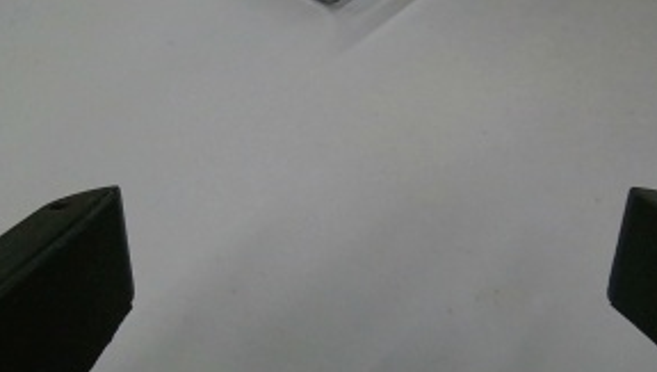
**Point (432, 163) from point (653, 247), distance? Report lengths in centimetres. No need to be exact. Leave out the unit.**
10

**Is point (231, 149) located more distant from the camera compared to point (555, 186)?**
Yep

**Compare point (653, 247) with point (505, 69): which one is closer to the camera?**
point (653, 247)

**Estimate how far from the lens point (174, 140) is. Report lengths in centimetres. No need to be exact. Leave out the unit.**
20

